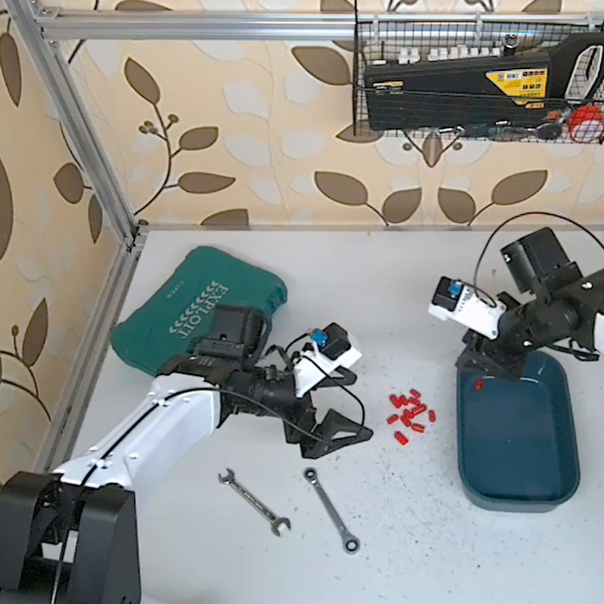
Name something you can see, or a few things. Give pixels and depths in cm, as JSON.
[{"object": "black yellow tool case", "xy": [523, 86], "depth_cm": 84.8}, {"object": "red round tape measure", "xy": [586, 122], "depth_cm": 87.8}]
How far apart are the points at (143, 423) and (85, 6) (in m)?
0.70
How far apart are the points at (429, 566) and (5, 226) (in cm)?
76.5
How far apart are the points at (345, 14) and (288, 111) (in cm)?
20.0
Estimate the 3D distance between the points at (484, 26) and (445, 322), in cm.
44.6
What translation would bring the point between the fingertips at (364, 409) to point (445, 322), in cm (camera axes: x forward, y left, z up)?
-3.4, -10.2, 11.4
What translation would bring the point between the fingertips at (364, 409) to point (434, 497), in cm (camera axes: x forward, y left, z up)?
7.5, -9.6, -13.8
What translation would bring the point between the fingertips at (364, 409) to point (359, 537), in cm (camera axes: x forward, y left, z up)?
4.5, 0.8, -18.4
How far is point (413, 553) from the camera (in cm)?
85.2
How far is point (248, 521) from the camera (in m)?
0.89
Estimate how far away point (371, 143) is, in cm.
111.8
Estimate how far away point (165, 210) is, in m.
1.23
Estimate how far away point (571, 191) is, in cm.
120.0
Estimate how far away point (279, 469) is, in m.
0.92
